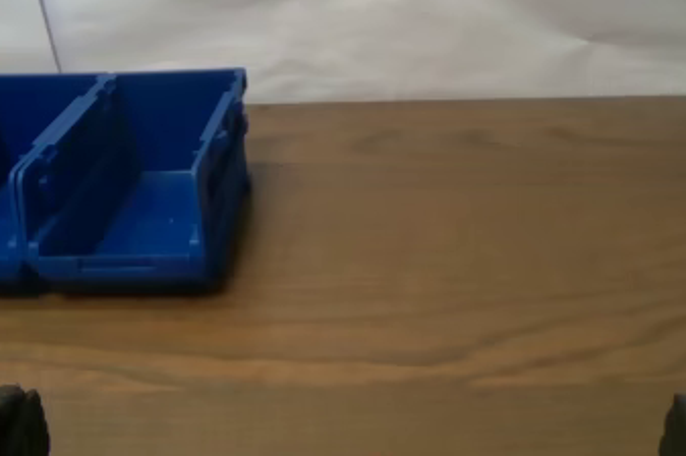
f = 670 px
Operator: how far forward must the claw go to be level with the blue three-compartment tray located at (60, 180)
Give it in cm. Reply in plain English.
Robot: Measured along the approach axis, the fingertips are short of the blue three-compartment tray located at (60, 180) by 26.3 cm.
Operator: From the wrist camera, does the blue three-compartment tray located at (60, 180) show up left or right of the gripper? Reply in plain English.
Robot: The lateral correction needed for the blue three-compartment tray located at (60, 180) is to the left.
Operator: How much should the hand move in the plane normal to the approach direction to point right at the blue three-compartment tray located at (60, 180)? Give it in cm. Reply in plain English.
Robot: In the gripper frame, pointing the fingers straight at the blue three-compartment tray located at (60, 180) calls for a shift of 17.8 cm to the left and 10.3 cm down.
